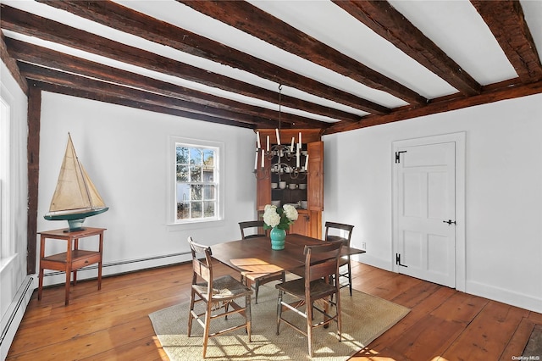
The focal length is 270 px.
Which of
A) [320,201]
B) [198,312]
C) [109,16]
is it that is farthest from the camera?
[320,201]

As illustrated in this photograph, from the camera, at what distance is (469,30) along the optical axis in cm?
216

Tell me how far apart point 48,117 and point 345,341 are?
436cm

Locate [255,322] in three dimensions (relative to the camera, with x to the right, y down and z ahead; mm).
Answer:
(-160, 1444, 2730)

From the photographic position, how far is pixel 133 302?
317 cm

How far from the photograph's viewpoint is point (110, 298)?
3238 mm

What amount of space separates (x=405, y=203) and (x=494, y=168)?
1231 millimetres

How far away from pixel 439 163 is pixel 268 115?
266 cm

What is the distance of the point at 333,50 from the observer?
2434 mm

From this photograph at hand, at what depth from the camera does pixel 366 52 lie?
2521 millimetres

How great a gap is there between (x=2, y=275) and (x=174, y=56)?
2465 mm

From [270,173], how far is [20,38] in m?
3.76

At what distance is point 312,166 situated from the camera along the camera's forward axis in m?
5.17

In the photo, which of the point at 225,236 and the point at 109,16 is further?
the point at 225,236

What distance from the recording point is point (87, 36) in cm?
219

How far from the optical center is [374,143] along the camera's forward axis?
4.62 meters

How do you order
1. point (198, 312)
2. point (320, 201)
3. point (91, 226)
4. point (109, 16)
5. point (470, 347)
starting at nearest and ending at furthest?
point (109, 16)
point (470, 347)
point (198, 312)
point (91, 226)
point (320, 201)

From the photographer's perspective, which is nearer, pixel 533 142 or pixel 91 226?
pixel 533 142

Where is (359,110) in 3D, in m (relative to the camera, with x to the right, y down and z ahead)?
(1.48, -1.17, 4.48)

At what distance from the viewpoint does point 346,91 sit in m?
3.61

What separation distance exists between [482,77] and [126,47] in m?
3.85

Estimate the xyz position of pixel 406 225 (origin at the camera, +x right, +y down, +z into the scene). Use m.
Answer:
(2.11, 0.71, 4.19)

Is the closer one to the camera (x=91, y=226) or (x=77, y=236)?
(x=77, y=236)
